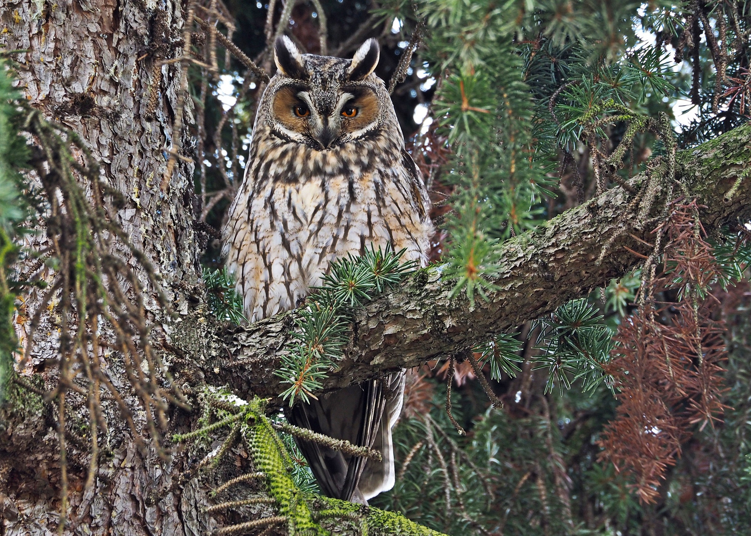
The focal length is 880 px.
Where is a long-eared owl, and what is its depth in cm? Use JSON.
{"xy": [321, 220], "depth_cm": 65.3}
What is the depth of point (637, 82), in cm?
57.3
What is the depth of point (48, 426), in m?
0.463
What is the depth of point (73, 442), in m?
0.470
